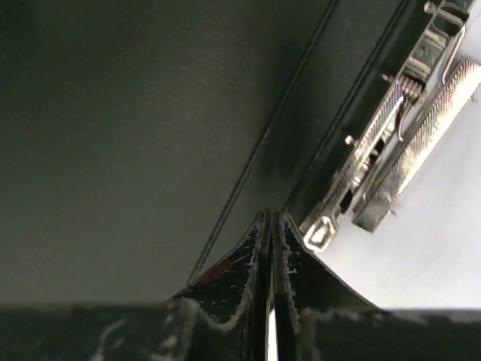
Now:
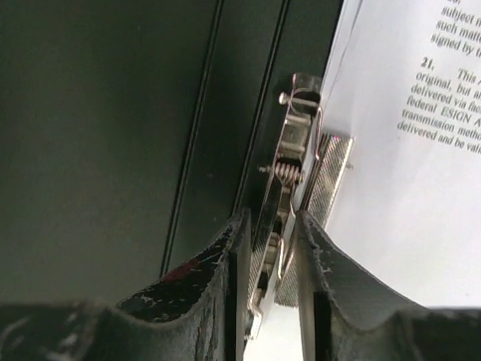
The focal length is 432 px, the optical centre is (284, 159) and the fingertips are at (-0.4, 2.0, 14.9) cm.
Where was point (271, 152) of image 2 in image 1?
[397, 63]
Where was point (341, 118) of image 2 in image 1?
out of view
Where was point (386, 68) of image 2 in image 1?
out of view
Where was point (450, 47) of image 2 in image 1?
out of view
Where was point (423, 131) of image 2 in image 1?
out of view
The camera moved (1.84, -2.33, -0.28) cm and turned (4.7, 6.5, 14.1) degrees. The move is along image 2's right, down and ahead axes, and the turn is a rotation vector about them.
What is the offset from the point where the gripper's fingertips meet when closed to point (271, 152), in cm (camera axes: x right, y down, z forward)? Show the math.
Match in image 1: (397, 63)
Lens distortion: small
With the camera's turn undone = (397, 63) rotated by (-4.7, -6.5, -14.1) degrees = (324, 83)
Parallax in y = 83 - 152 = -69 px
Pixels from centre = 83 - 159 = -76 px
Depth = (focal length * move down - pixels from centre * move ahead) / parallax = (432 * (-2.33) - (-76) * (-0.28)) / (-69) = (-1006.56 - 21.28) / (-69) = -1027.84 / (-69) = 14.9 cm
Right of the camera = (x - centre x) * depth / focal length = (271 - 284) * 14.9 / 432 = -0.4 cm
Down from the camera = (y - centre y) * depth / focal length = (152 - 159) * 14.9 / 432 = -0.2 cm
Offset = (right, down, depth) - fingertips = (-0.4, -0.2, 14.9) - (-0.4, 2.0, 14.9) = (0.0, -2.2, 0.0) cm
Between the fingers? no
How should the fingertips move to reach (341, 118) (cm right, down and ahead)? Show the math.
Match in image 1: out of view, so can't triangulate
Estimated depth ≈ 14.9 cm
Right of the camera = (x - centre x) * depth / focal length = (341 - 284) * 14.9 / 432 = 2.0 cm
Down from the camera = (y - centre y) * depth / focal length = (118 - 159) * 14.9 / 432 = -1.4 cm
Offset = (right, down, depth) - fingertips = (2.0, -1.4, 14.9) - (-0.4, 2.0, 14.9) = (2.4, -3.4, 0.0) cm
Between the fingers? no
